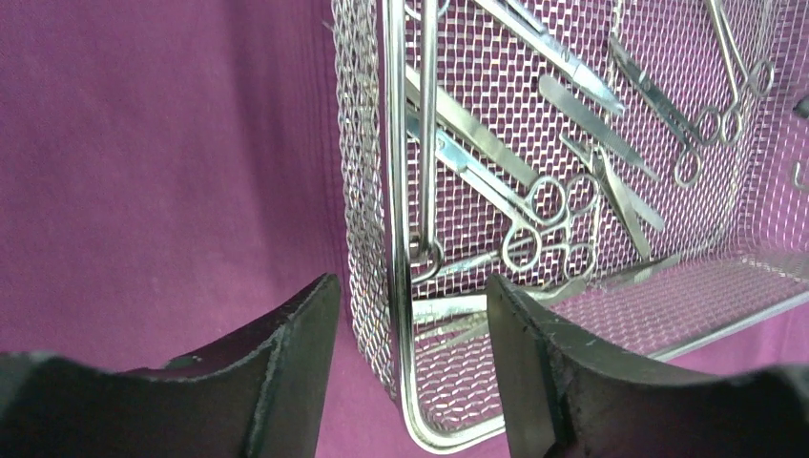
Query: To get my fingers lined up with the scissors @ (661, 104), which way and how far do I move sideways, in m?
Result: 0.159 m right, more or less.
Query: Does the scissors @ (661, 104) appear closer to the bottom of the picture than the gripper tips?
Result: No.
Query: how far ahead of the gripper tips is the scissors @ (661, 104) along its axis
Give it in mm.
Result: I'd say 147 mm.
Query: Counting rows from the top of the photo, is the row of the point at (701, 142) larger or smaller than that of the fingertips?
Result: The row number is smaller for the point at (701, 142).
